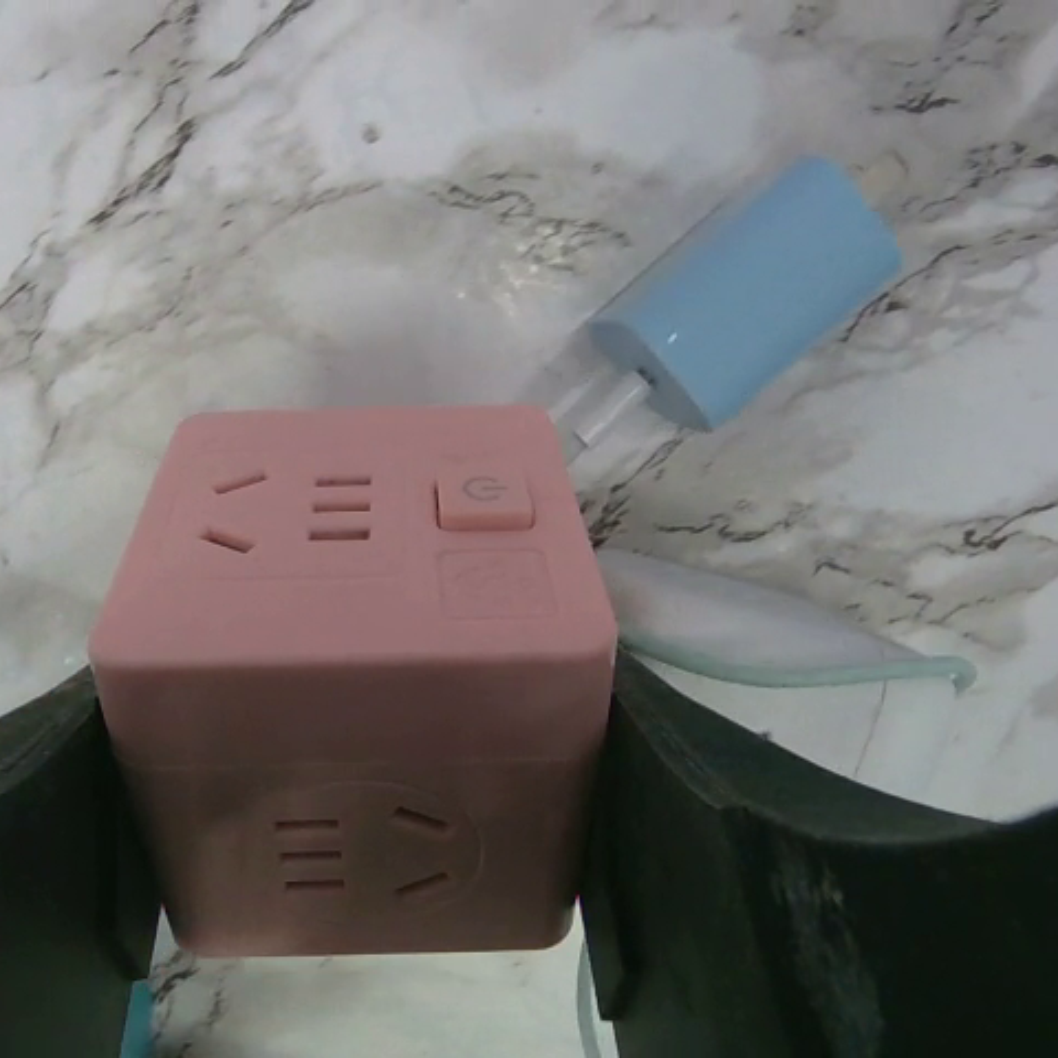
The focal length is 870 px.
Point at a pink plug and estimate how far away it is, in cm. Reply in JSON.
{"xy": [351, 644], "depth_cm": 9.2}
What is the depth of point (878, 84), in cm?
17.5
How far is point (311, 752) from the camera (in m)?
0.098
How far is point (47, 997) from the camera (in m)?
0.087
